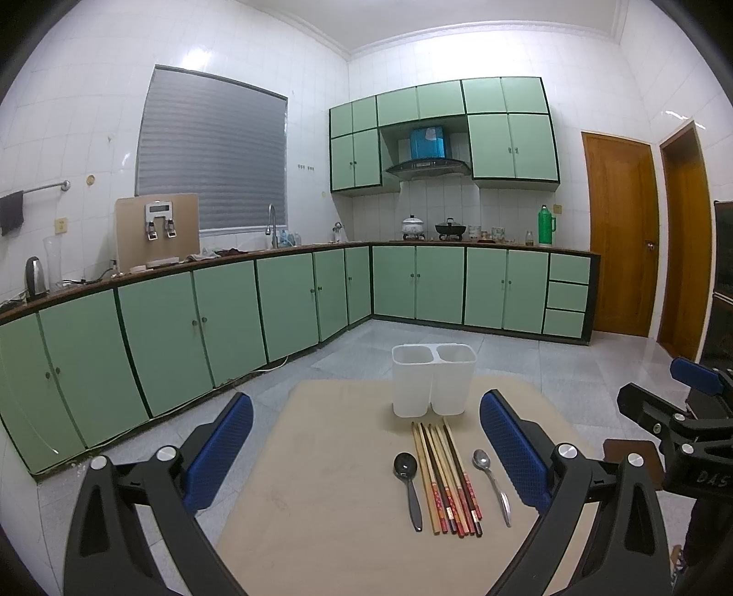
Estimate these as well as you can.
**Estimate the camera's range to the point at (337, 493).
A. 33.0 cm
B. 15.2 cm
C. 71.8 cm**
A

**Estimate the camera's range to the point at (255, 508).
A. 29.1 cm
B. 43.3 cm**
A

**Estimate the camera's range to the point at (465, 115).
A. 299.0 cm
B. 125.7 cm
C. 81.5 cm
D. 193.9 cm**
D

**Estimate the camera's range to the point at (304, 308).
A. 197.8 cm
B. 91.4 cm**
A

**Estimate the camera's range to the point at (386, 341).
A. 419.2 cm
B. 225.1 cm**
B

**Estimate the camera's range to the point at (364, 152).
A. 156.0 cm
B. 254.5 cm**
B

